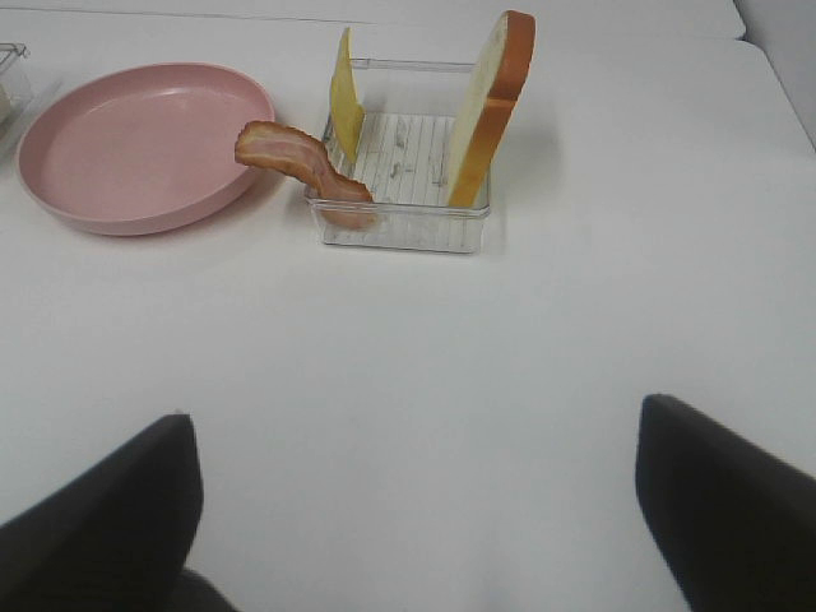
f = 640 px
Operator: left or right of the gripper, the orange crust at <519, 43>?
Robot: From what I can see, right.
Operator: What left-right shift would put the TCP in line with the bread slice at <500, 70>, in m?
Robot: From here, 0.07m right.
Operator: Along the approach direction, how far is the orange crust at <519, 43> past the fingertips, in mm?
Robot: Estimated 330mm.
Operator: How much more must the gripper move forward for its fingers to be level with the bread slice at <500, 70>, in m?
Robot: Around 0.33m forward.
